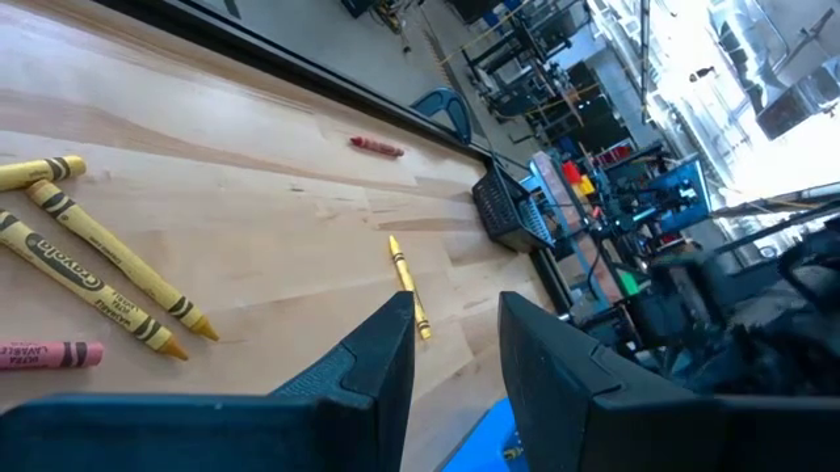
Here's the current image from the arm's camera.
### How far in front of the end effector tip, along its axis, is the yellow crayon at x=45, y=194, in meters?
Around 0.063 m to go.

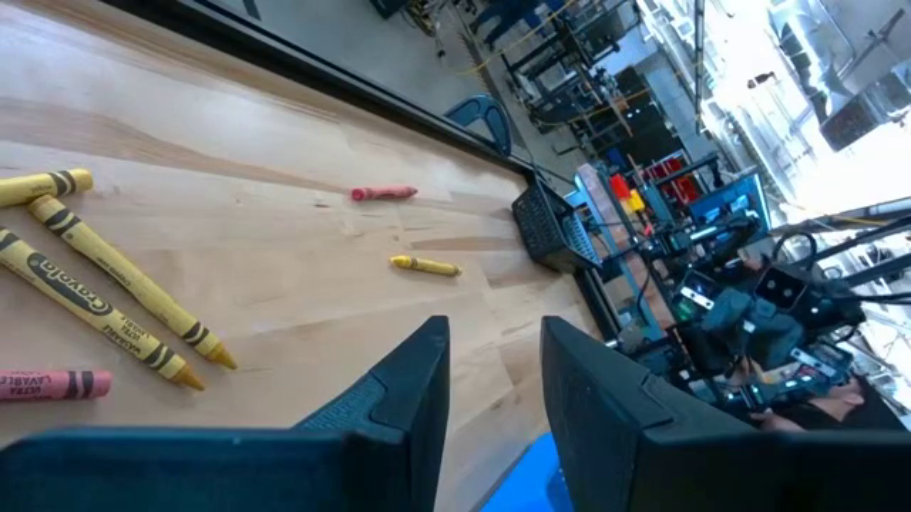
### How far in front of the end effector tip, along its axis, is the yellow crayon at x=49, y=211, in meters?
Around 0.063 m to go.

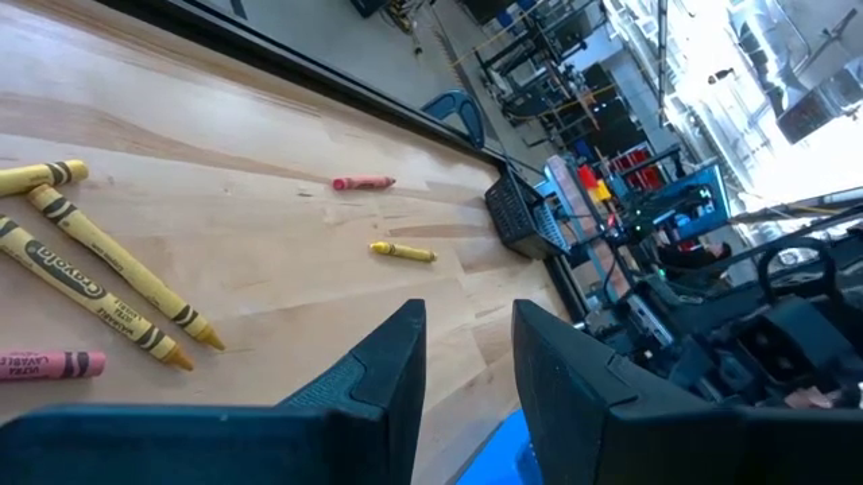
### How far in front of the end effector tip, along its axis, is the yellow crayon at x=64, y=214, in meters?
Around 0.063 m to go.

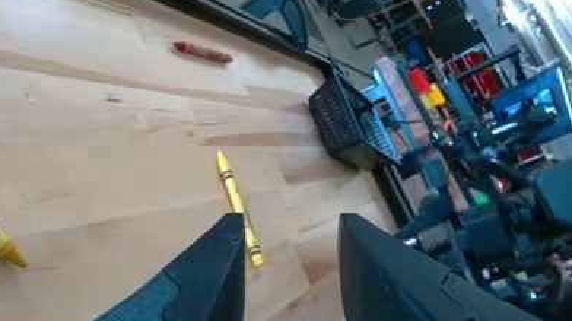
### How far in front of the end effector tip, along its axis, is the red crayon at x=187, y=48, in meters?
Around 0.324 m to go.

